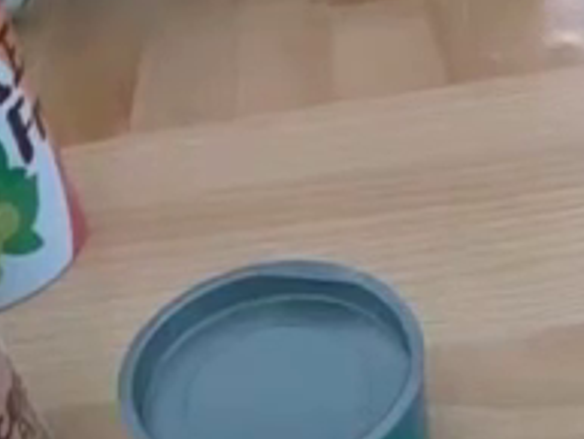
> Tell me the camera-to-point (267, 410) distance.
20.3 centimeters.
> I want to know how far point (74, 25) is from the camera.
53.1 centimeters.
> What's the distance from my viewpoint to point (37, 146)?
27.8 centimeters.
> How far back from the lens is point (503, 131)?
31.9 centimeters.
